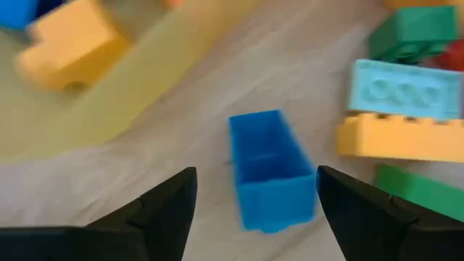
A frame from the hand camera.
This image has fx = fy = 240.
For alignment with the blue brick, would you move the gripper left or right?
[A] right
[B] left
[A]
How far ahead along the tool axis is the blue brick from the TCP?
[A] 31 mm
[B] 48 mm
[A]
